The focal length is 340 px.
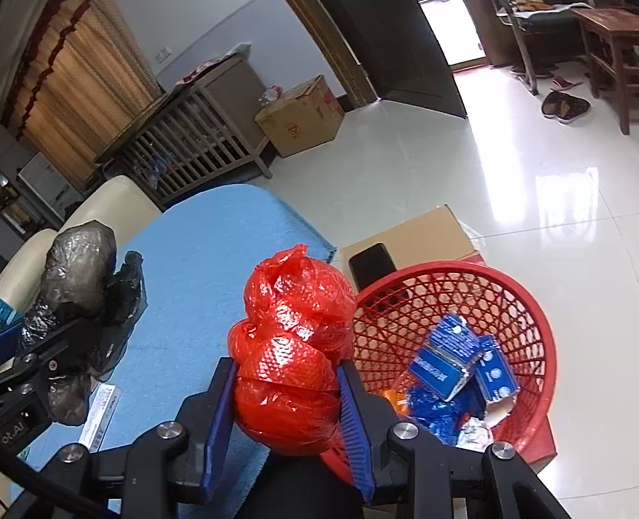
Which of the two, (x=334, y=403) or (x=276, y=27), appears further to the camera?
(x=276, y=27)

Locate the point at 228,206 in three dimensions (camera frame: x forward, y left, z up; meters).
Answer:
(0.613, 0.170, 0.101)

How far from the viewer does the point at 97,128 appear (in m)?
2.899

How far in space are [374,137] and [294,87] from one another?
90.8cm

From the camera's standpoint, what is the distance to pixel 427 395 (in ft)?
1.032

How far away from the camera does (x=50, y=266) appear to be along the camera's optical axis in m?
0.139

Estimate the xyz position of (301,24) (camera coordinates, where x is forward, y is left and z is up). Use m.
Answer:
(1.943, 0.073, 1.670)

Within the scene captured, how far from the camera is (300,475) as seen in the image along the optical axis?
0.281 m

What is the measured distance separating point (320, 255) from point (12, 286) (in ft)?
2.988

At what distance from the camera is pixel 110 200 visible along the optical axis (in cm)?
99.6

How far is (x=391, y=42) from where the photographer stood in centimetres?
162.5

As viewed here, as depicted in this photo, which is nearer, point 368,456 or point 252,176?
point 368,456

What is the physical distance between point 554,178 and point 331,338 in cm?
131.9

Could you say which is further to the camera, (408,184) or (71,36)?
(71,36)

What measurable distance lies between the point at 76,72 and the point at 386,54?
9.747 ft

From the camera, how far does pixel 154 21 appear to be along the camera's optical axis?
2002 mm

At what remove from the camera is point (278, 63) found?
7.287ft

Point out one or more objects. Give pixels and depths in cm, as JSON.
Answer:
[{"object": "phone", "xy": [372, 264], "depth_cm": 56.2}, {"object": "red plastic trash bag", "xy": [293, 358], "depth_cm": 9.8}, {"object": "white packet", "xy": [102, 412], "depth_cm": 34.3}, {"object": "red basket", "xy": [532, 319], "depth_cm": 24.9}]
